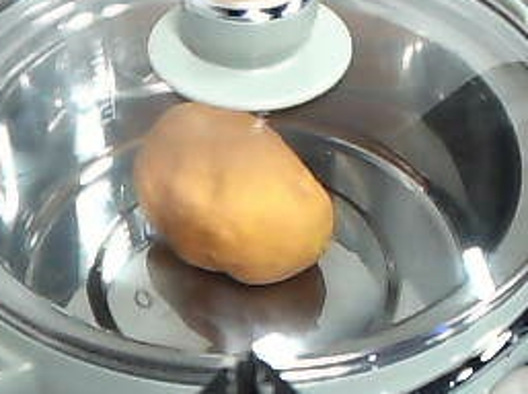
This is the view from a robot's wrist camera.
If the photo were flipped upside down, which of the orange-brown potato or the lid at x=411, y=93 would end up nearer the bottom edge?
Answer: the lid
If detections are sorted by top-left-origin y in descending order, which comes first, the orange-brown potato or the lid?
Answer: the orange-brown potato
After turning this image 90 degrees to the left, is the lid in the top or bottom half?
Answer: top
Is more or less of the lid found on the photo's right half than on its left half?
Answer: more
